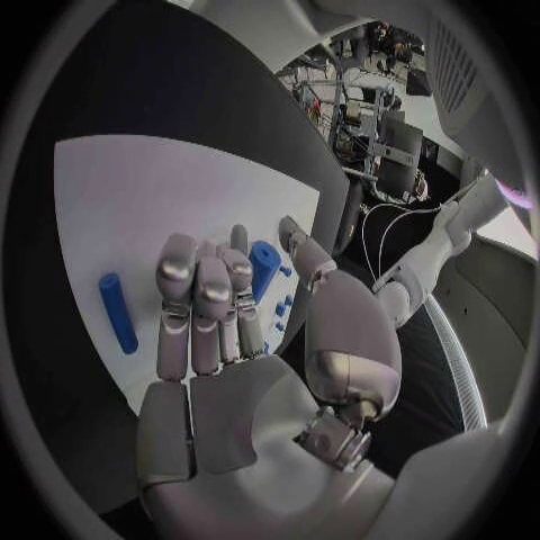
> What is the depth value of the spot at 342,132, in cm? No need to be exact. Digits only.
101
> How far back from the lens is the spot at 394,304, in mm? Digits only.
262
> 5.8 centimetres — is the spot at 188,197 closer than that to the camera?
no
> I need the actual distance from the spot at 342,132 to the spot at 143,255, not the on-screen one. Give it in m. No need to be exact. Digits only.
1.52
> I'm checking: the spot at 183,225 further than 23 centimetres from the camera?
no
